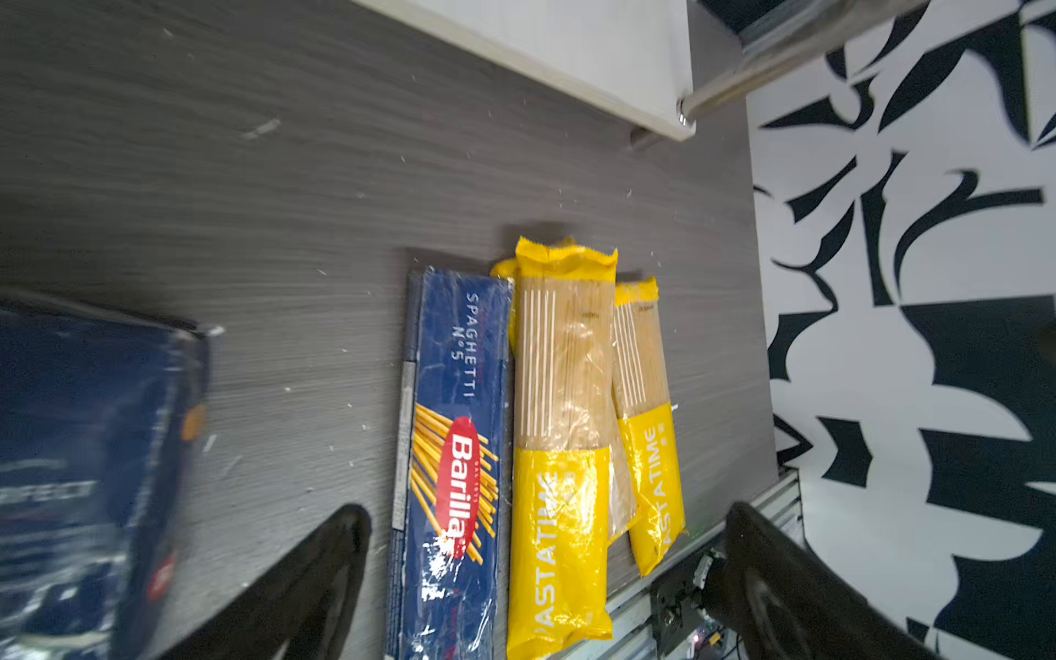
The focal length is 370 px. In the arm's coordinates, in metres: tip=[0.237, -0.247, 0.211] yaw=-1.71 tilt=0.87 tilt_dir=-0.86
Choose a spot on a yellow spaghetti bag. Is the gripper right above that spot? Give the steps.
Yellow spaghetti bag: pixel (643, 397)
Spot straight below the gripper: (360, 433)
Gap right in the image ≈ 0.269 m
Gap up in the image ≈ 0.013 m
Image right, in the arm's axes = (cos(yaw), sin(yaw)) = (cos(-1.71), sin(-1.71)) = (-0.139, -0.990)
Image up, in the arm's axes = (-sin(yaw), cos(yaw)) = (0.990, -0.139)
Move = gap right × image right + gap up × image up = 0.269 × (-0.139, -0.990) + 0.013 × (0.990, -0.139) = (-0.025, -0.268) m
Goal = tip + move = (0.237, -0.247) + (-0.025, -0.268) = (0.212, -0.515) m
Distance to move = √((-0.025)² + (-0.268)²) = 0.269 m
Lined up (within 0.02 m)? 0.269 ≥ 0.02, so no
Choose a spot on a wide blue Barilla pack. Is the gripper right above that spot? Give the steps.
Wide blue Barilla pack: pixel (456, 349)
Spot straight below the gripper: (360, 433)
Gap right in the image ≈ 0.047 m
Gap up in the image ≈ 0.052 m
Image right, in the arm's axes = (cos(yaw), sin(yaw)) = (cos(-1.71), sin(-1.71)) = (-0.139, -0.990)
Image up, in the arm's axes = (-sin(yaw), cos(yaw)) = (0.990, -0.139)
Move = gap right × image right + gap up × image up = 0.047 × (-0.139, -0.990) + 0.052 × (0.990, -0.139) = (0.045, -0.054) m
Goal = tip + move = (0.237, -0.247) + (0.045, -0.054) = (0.282, -0.301) m
Distance to move = √(0.045² + (-0.054)²) = 0.070 m
Lined up (within 0.02 m)? 0.070 ≥ 0.02, so no
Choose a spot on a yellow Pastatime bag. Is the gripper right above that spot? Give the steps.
Yellow Pastatime bag: pixel (559, 615)
Spot straight below the gripper: (360, 433)
Gap right in the image ≈ 0.140 m
Gap up in the image ≈ -0.136 m
Image right, in the arm's axes = (cos(yaw), sin(yaw)) = (cos(-1.71), sin(-1.71)) = (-0.139, -0.990)
Image up, in the arm's axes = (-sin(yaw), cos(yaw)) = (0.990, -0.139)
Move = gap right × image right + gap up × image up = 0.140 × (-0.139, -0.990) + (-0.136) × (0.990, -0.139) = (-0.154, -0.120) m
Goal = tip + move = (0.237, -0.247) + (-0.154, -0.120) = (0.083, -0.367) m
Distance to move = √((-0.154)² + (-0.120)²) = 0.195 m
Lined up (within 0.02 m)? 0.195 ≥ 0.02, so no
